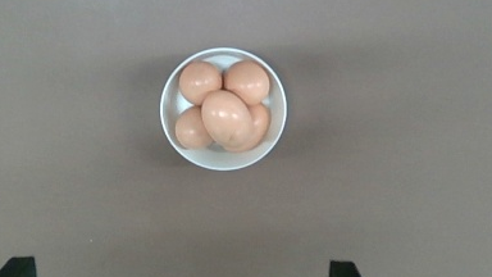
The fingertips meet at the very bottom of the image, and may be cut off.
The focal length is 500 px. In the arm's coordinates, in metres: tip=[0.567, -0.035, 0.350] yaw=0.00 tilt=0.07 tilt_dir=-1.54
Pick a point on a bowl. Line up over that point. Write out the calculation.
Bowl: pixel (212, 158)
Spot straight below the gripper: (203, 97)
Gap right in the picture: about 0.006 m
Gap up in the picture: about -0.065 m
Picture right, in the arm's axes = (cos(yaw), sin(yaw)) = (cos(0.00), sin(0.00)) = (1.000, 0.000)
Picture up, in the arm's axes = (-sin(yaw), cos(yaw)) = (0.000, 1.000)
Move = gap right * picture right + gap up * picture up = 0.006 * (1.000, 0.000) + (-0.065) * (0.000, 1.000) = (0.006, -0.065) m
New position = tip + move = (0.567, -0.035) + (0.006, -0.065) = (0.573, -0.100) m
Length of the move = sqrt(0.006^2 + (-0.065)^2) = 0.065 m
Lined up before the move (within 0.02 m)? 0.065 >= 0.02, so no
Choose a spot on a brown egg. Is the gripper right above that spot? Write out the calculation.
Brown egg: pixel (200, 78)
Spot straight below the gripper: (203, 97)
Gap right in the picture: about -0.003 m
Gap up in the picture: about 0.016 m
Picture right, in the arm's axes = (cos(yaw), sin(yaw)) = (cos(0.00), sin(0.00)) = (1.000, 0.000)
Picture up, in the arm's axes = (-sin(yaw), cos(yaw)) = (0.000, 1.000)
Move = gap right * picture right + gap up * picture up = -0.003 * (1.000, 0.000) + 0.016 * (0.000, 1.000) = (-0.003, 0.016) m
New position = tip + move = (0.567, -0.035) + (-0.003, 0.016) = (0.564, -0.019) m
Length of the move = sqrt((-0.003)^2 + 0.016^2) = 0.016 m
Lined up (within 0.02 m)? 0.016 < 0.02, so yes
